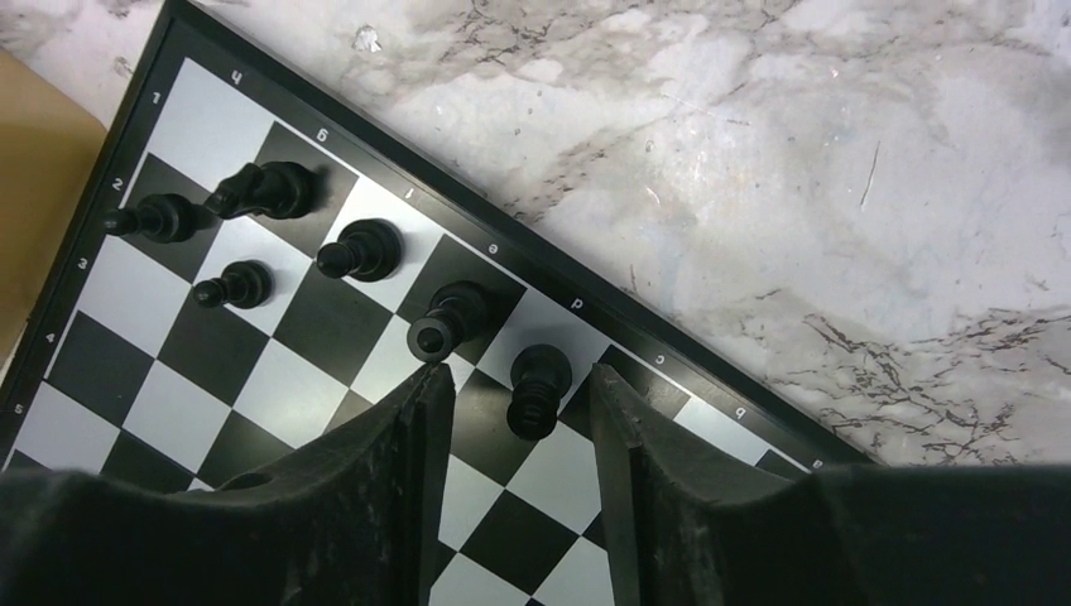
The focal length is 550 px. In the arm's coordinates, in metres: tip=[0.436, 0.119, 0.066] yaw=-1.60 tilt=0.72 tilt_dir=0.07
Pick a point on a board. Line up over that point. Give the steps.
Board: pixel (166, 392)
Where the gripper would land: (526, 359)
Gap right in the picture ≈ -0.131 m
Gap up in the picture ≈ -0.017 m
Picture right, in the arm's axes = (cos(yaw), sin(yaw)) = (cos(-1.60), sin(-1.60)) = (-0.029, -1.000)
Picture up, in the arm's axes = (-sin(yaw), cos(yaw)) = (1.000, -0.029)
Move = gap right * picture right + gap up * picture up = -0.131 * (-0.029, -1.000) + (-0.017) * (1.000, -0.029) = (-0.013, 0.131) m
New position = tip + move = (0.436, 0.119) + (-0.013, 0.131) = (0.423, 0.250) m
Length of the move = sqrt((-0.013)^2 + 0.131^2) = 0.132 m
Lined up already (within 0.02 m)? 0.132 >= 0.02, so no
